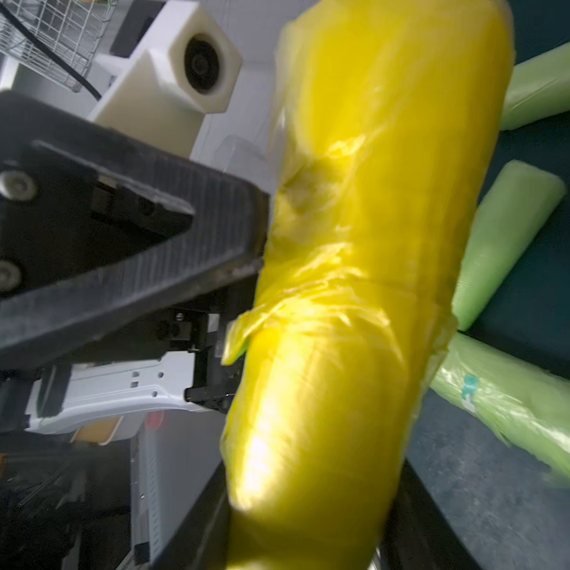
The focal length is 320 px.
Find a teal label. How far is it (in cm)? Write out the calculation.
Position in the image: (470, 384)
Edge pixels: (467, 410), (471, 375)
Apparent size = √((471 − 467)² + (410 − 375)²) = 35 px
Actual size ≈ 2.7 cm
Depth = focal length × actual size / apparent size = 320 × 2.7 / 35 = 24.7 cm
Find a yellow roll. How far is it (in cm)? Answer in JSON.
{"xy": [394, 74], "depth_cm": 5.4}
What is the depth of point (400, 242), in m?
0.057
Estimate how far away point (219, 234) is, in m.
0.062
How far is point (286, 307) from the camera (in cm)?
6.3
